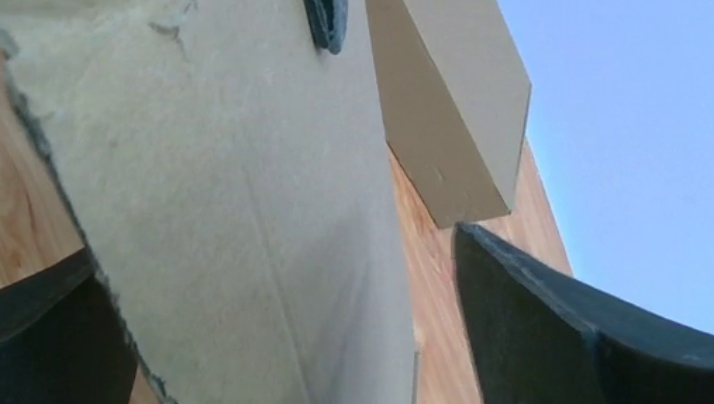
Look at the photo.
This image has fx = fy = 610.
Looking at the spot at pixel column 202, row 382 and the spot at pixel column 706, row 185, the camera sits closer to the spot at pixel column 202, row 382.
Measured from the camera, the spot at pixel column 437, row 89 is 422 millimeters away.
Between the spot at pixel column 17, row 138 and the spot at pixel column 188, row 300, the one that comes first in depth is the spot at pixel column 188, row 300.
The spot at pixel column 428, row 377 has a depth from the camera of 461 millimeters.
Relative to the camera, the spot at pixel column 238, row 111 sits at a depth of 87 millimeters.
